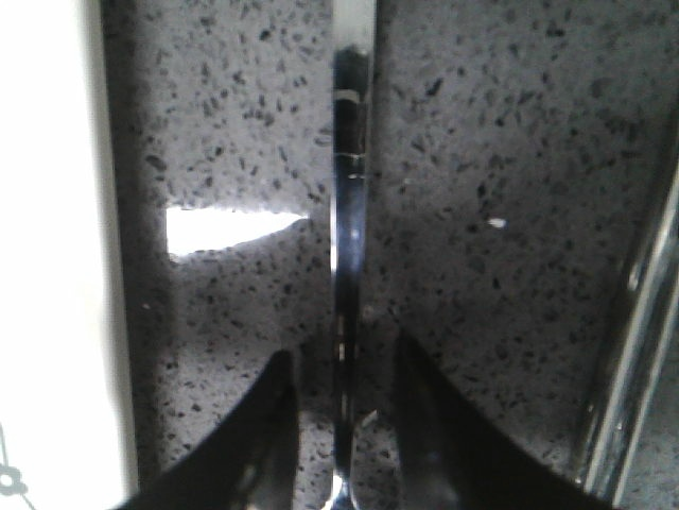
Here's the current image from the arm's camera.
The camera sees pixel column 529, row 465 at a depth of 2.7 inches.
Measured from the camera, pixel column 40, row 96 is 4.4 inches away.
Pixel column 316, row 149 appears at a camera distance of 4.4 inches.
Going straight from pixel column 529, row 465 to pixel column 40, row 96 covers 4.5 inches.
